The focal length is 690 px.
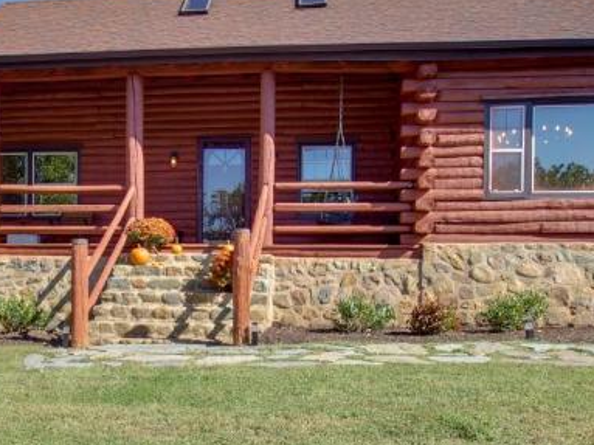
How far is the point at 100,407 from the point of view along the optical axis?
491 cm

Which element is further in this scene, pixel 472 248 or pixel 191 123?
pixel 191 123

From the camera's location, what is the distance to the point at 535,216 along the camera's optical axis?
10.8 meters

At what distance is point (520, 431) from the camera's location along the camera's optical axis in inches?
170

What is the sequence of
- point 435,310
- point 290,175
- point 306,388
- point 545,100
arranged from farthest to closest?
point 290,175 → point 545,100 → point 435,310 → point 306,388

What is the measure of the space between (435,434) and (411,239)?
6.61 metres

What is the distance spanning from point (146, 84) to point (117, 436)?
9.86 metres

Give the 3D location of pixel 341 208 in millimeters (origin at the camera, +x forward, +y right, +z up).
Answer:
(10138, 614, 167)

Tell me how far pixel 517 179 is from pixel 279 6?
6261 mm

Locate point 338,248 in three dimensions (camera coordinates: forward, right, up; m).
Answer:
(10.57, 0.60, -0.43)

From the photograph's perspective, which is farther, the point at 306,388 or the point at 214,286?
the point at 214,286

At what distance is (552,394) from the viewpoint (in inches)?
208

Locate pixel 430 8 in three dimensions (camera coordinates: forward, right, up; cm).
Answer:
(1372, 243, 396)

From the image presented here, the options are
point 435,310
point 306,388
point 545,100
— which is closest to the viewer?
point 306,388

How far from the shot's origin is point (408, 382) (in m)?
5.72

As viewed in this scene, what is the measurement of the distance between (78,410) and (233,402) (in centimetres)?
115

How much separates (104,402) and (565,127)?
8.66 metres

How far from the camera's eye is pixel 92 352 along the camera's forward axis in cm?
750

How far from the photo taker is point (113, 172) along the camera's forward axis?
13.1 meters

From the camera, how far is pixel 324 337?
8957mm

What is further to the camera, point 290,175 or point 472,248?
point 290,175

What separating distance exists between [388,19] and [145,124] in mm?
4930

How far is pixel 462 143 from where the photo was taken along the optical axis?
10994 mm
